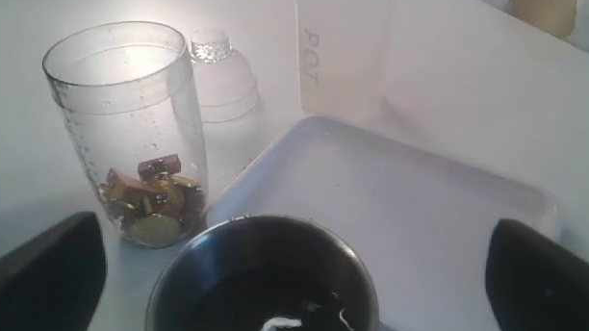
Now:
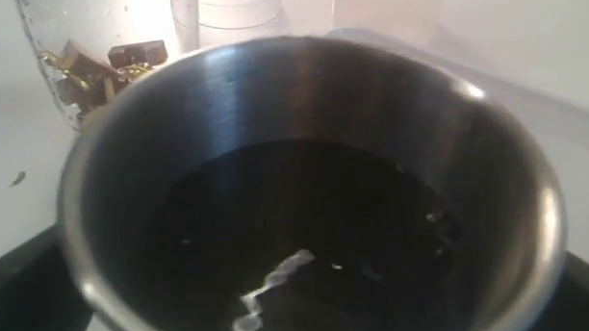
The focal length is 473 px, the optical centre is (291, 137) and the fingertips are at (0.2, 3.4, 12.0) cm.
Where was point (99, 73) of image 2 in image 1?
[139, 194]
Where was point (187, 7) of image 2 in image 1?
[192, 126]
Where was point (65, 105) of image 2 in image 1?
[115, 218]
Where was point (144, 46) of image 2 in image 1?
[164, 161]
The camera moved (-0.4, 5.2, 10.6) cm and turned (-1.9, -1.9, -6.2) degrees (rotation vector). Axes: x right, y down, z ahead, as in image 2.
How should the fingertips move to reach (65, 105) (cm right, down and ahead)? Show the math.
Match in image 1: (115, 218)
Lens distortion: small
Without the rotation = (115, 218) rotated by (1.9, 1.9, 6.2) degrees = (127, 183)
Disparity in y = 183 - 105 = 78 px
Pixels from centre = 183 - 137 = 46 px
Depth = (focal length * move down - pixels from centre * move ahead) / disparity = (473 * 5.2 - 46 * 10.6) / 78 = (2459.6 - 487.6) / 78 = 1972 / 78 = 25.3 cm
Right of the camera = (x - centre x) * depth / focal length = (65 - 291) * 25.3 / 473 = -12.1 cm
Down from the camera = (y - centre y) * depth / focal length = (105 - 137) * 25.3 / 473 = -1.7 cm
Offset = (right, down, depth) - fingertips = (-12.1, -1.7, 25.3) - (0.2, 3.4, 12.0) = (-12.3, -5.1, 13.3) cm
Between the fingers? no
